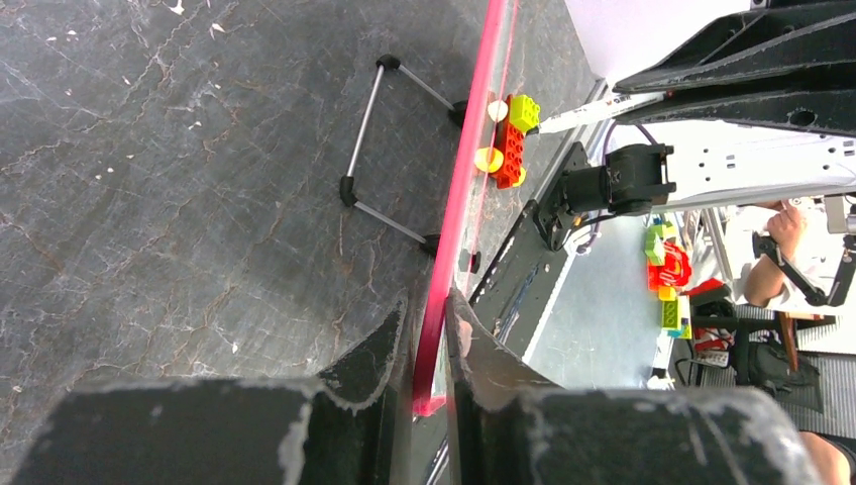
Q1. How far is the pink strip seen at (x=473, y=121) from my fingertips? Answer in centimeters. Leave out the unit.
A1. 6.2

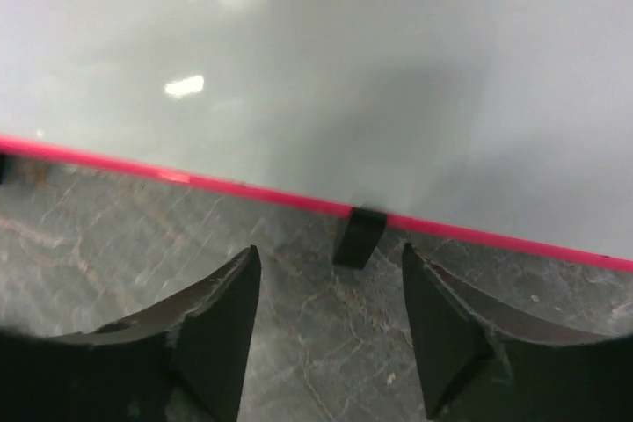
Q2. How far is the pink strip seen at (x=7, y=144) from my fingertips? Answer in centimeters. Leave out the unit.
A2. 12.5

